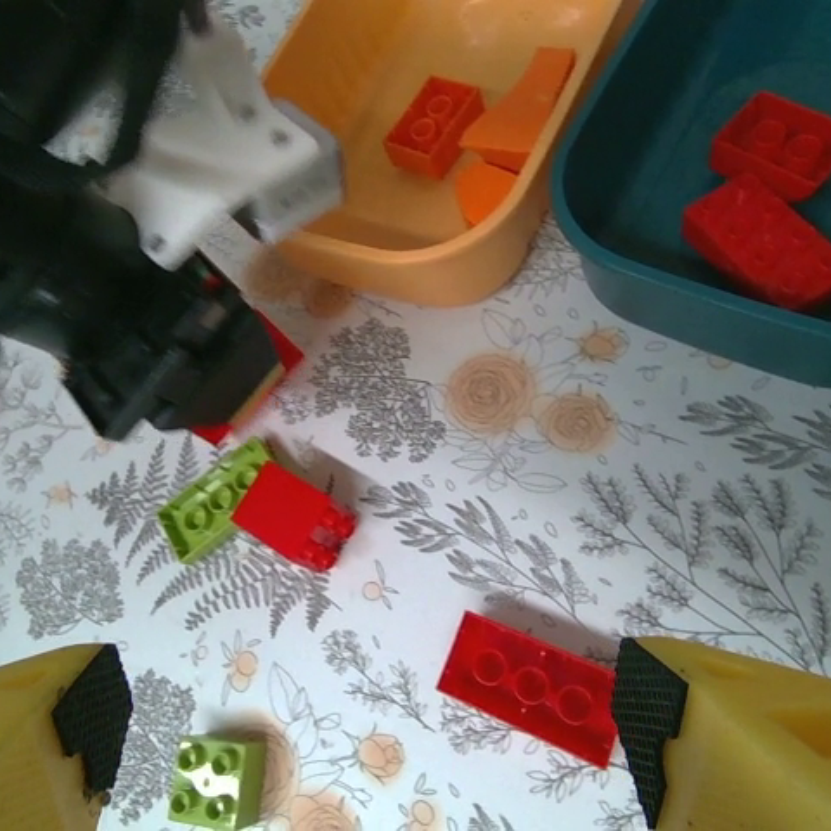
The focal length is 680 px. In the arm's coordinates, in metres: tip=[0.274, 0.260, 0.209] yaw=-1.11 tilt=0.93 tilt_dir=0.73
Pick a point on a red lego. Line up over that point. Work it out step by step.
Red lego: at (544, 691)
Where the gripper would land: (530, 706)
Error right in the picture: about 0.006 m
Error up in the picture: about 0.005 m
Picture right, in the arm's axes = (cos(yaw), sin(yaw)) = (cos(-1.11), sin(-1.11)) = (0.445, -0.896)
Picture up, in the arm's axes = (-sin(yaw), cos(yaw)) = (0.896, 0.445)
Move = error right * picture right + error up * picture up = 0.006 * (0.445, -0.896) + 0.005 * (0.896, 0.445) = (0.007, -0.003) m
Goal = tip + move = (0.274, 0.260) + (0.007, -0.003) = (0.281, 0.257) m
Length of the move = sqrt(0.007^2 + (-0.003)^2) = 0.008 m
Lined up before the move (within 0.02 m)? 0.008 < 0.02, so yes
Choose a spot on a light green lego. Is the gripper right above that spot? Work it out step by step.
Light green lego: at (217, 774)
Where the gripper would land: (530, 706)
Error right in the picture: about -0.126 m
Error up in the picture: about -0.021 m
Picture right, in the arm's axes = (cos(yaw), sin(yaw)) = (cos(-1.11), sin(-1.11)) = (0.445, -0.896)
Picture up, in the arm's axes = (-sin(yaw), cos(yaw)) = (0.896, 0.445)
Move = error right * picture right + error up * picture up = -0.126 * (0.445, -0.896) + (-0.021) * (0.896, 0.445) = (-0.075, 0.104) m
Goal = tip + move = (0.274, 0.260) + (-0.075, 0.104) = (0.199, 0.364) m
Length of the move = sqrt((-0.075)^2 + 0.104^2) = 0.128 m
Lined up (within 0.02 m)? 0.128 >= 0.02, so no
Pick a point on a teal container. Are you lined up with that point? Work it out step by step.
Teal container: at (691, 61)
Where the gripper would land: (530, 706)
Error right in the picture: about 0.113 m
Error up in the picture: about 0.287 m
Picture right, in the arm's axes = (cos(yaw), sin(yaw)) = (cos(-1.11), sin(-1.11)) = (0.445, -0.896)
Picture up, in the arm's axes = (-sin(yaw), cos(yaw)) = (0.896, 0.445)
Move = error right * picture right + error up * picture up = 0.113 * (0.445, -0.896) + 0.287 * (0.896, 0.445) = (0.307, 0.026) m
Goal = tip + move = (0.274, 0.260) + (0.307, 0.026) = (0.581, 0.286) m
Length of the move = sqrt(0.307^2 + 0.026^2) = 0.308 m
Lined up (within 0.02 m)? 0.308 >= 0.02, so no
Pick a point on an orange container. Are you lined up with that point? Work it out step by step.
Orange container: at (352, 61)
Where the gripper would land: (530, 706)
Error right in the picture: about -0.059 m
Error up in the picture: about 0.350 m
Picture right, in the arm's axes = (cos(yaw), sin(yaw)) = (cos(-1.11), sin(-1.11)) = (0.445, -0.896)
Picture up, in the arm's axes = (-sin(yaw), cos(yaw)) = (0.896, 0.445)
Move = error right * picture right + error up * picture up = -0.059 * (0.445, -0.896) + 0.350 * (0.896, 0.445) = (0.287, 0.209) m
Goal = tip + move = (0.274, 0.260) + (0.287, 0.209) = (0.561, 0.469) m
Length of the move = sqrt(0.287^2 + 0.209^2) = 0.355 m
Lined up (within 0.02 m)? 0.355 >= 0.02, so no
